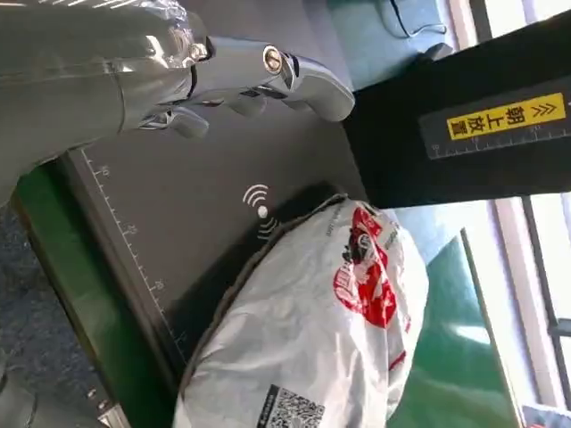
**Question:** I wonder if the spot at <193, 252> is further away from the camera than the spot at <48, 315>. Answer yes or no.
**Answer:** No.

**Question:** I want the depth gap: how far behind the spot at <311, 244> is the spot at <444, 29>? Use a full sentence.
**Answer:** Along the optical axis, the spot at <444, 29> is offset behind the spot at <311, 244> by 0.443m.

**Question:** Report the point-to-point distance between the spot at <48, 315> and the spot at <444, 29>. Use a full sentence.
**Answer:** The estimated distance from the spot at <444, 29> to the spot at <48, 315> is 1.027m.

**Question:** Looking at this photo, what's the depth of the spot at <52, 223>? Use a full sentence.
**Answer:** Looking through the camera, the spot at <52, 223> is about 0.269m away.

